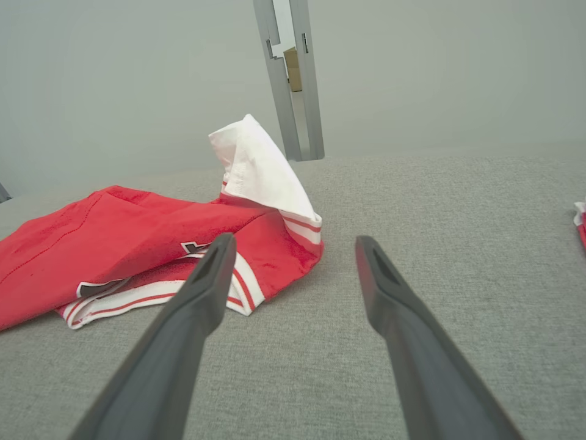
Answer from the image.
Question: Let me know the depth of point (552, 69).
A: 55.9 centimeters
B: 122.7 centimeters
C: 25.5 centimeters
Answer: A

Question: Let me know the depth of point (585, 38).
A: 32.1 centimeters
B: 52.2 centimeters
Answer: B

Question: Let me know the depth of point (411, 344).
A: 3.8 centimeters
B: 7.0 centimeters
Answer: B

